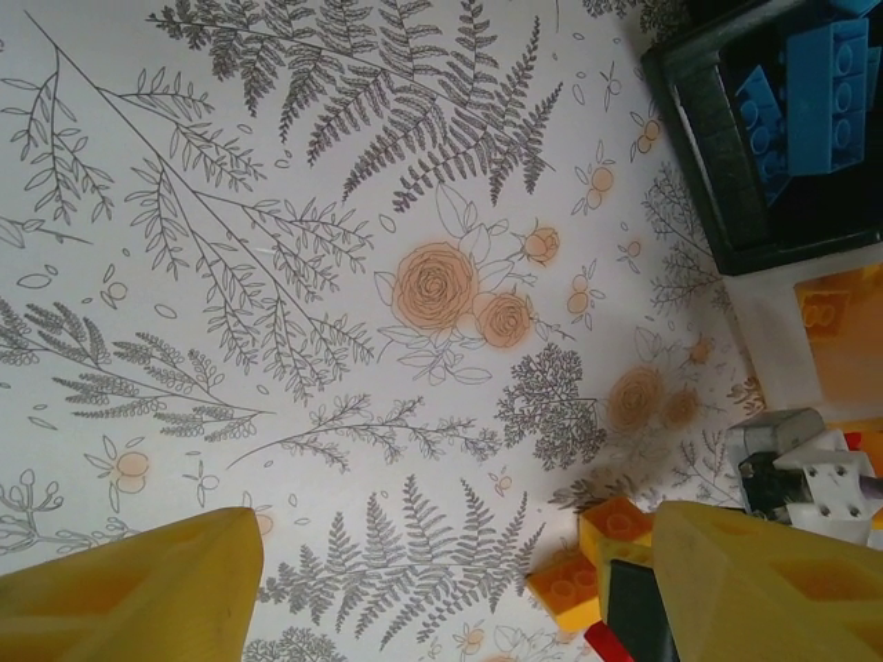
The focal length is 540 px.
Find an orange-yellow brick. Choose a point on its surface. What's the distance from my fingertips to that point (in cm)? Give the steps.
Where the fingertips would meet: at (456, 528), depth ~ 9.4 cm
Orange-yellow brick: at (617, 520), depth ~ 30.5 cm
Ahead = object depth - fingertip depth = 30.5 - 9.4 = 21.1 cm
Right of the fingertips ~ 9.6 cm
Down from the fingertips ~ 7.3 cm
Straight-line distance = sqrt(ahead**2 + right**2 + down**2) = sqrt(21.1**2 + 9.6**2 + 7.3**2) = 24.3 cm
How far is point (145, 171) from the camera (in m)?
0.180
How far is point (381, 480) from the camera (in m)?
0.253
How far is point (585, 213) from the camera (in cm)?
26.1
